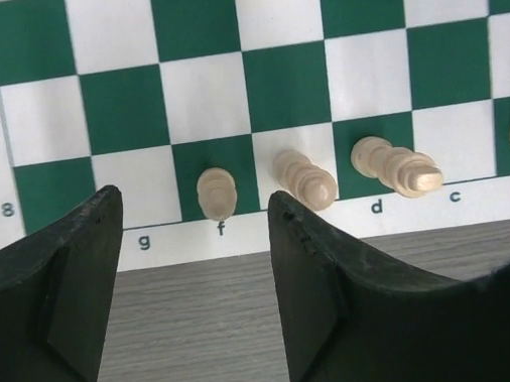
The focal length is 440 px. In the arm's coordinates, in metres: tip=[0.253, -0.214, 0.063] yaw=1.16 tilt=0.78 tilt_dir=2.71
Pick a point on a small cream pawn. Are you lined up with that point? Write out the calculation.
Small cream pawn: pixel (217, 185)
Spot straight below the gripper: (191, 176)
Gap right in the image ≈ 0.010 m
Gap up in the image ≈ -0.001 m
Image right, in the arm's axes = (cos(yaw), sin(yaw)) = (cos(1.16), sin(1.16)) = (0.399, 0.917)
Image up, in the arm's axes = (-sin(yaw), cos(yaw)) = (-0.917, 0.399)
Move = gap right × image right + gap up × image up = 0.010 × (0.399, 0.917) + (-0.001) × (-0.917, 0.399) = (0.005, 0.009) m
Target = tip + move = (0.253, -0.214) + (0.005, 0.009) = (0.258, -0.205) m
Length of the move = √(0.005² + 0.009²) = 0.010 m
Lined up (within 0.02 m)? 0.010 < 0.02, so yes
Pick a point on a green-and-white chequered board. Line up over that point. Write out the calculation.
Green-and-white chequered board: pixel (430, 24)
Spot straight below the gripper: (191, 176)
Gap right in the image ≈ 0.106 m
Gap up in the image ≈ 0.068 m
Image right, in the arm's axes = (cos(yaw), sin(yaw)) = (cos(1.16), sin(1.16)) = (0.399, 0.917)
Image up, in the arm's axes = (-sin(yaw), cos(yaw)) = (-0.917, 0.399)
Move = gap right × image right + gap up × image up = 0.106 × (0.399, 0.917) + 0.068 × (-0.917, 0.399) = (-0.020, 0.124) m
Target = tip + move = (0.253, -0.214) + (-0.020, 0.124) = (0.233, -0.090) m
Length of the move = √((-0.020)² + 0.124²) = 0.126 m
Lined up to begin with (within 0.02 m)? 0.126 ≥ 0.02, so no
